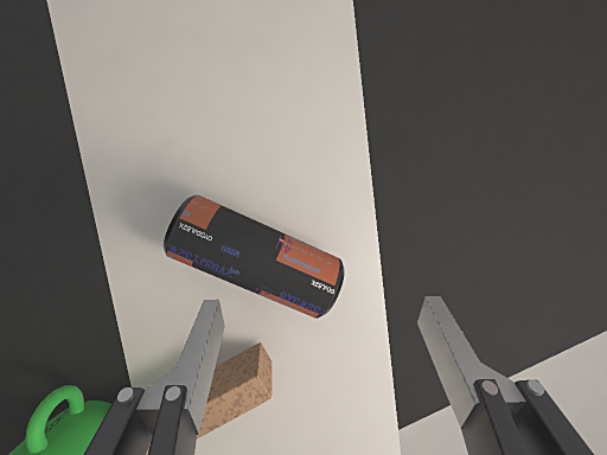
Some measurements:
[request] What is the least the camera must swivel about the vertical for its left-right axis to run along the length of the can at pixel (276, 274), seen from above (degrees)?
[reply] 25 deg
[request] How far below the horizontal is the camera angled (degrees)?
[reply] 82 deg
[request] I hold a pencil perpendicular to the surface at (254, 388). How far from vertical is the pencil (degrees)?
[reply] 0 deg
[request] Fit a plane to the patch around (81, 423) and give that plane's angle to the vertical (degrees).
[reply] 6 deg
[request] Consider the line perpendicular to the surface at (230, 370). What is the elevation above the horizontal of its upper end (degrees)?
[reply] 0 deg
